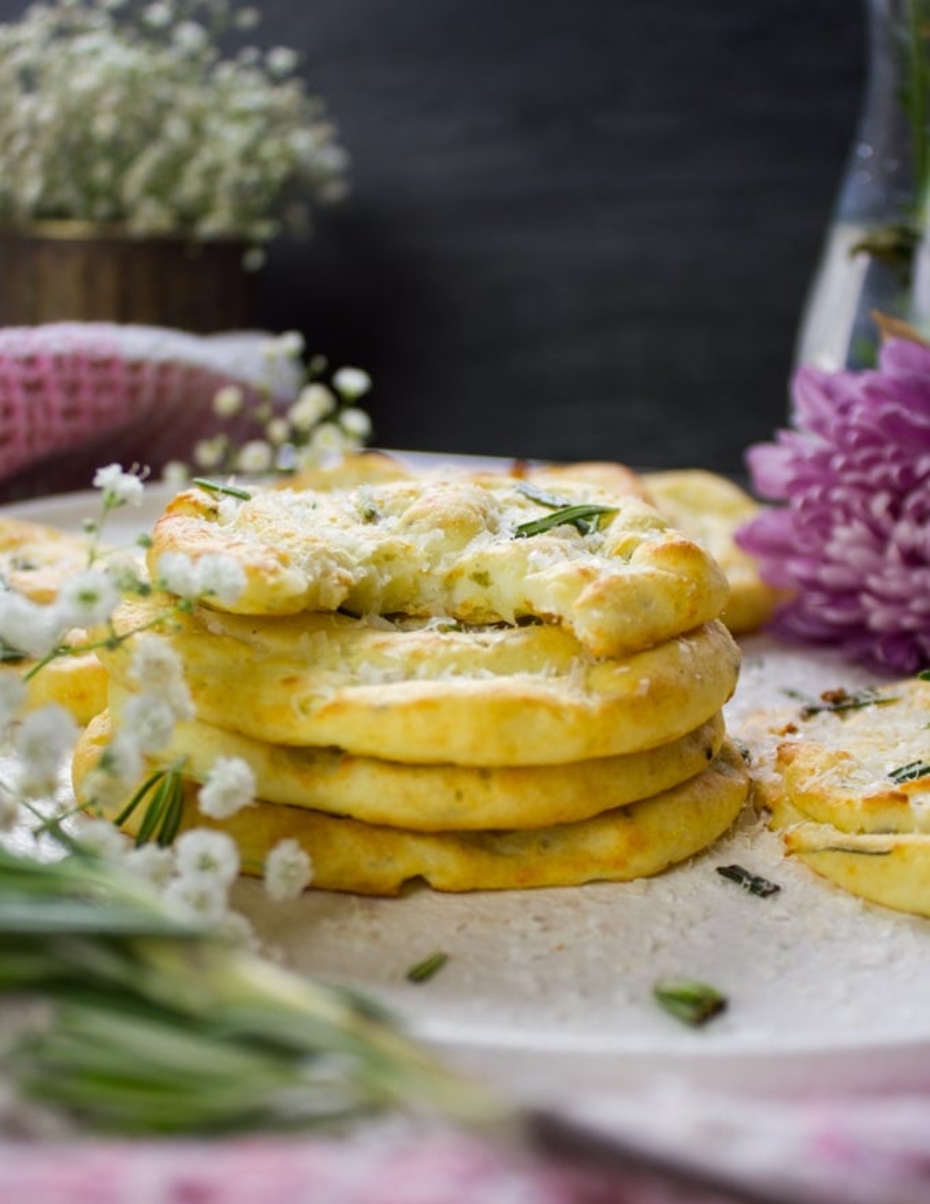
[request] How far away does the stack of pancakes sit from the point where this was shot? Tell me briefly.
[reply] The z-distance from the camera to the stack of pancakes is 32.5 cm.
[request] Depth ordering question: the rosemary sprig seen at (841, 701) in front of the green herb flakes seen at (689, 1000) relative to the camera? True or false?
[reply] false
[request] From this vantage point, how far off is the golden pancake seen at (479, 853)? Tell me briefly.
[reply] The golden pancake seen at (479, 853) has a depth from the camera of 33.1 cm.
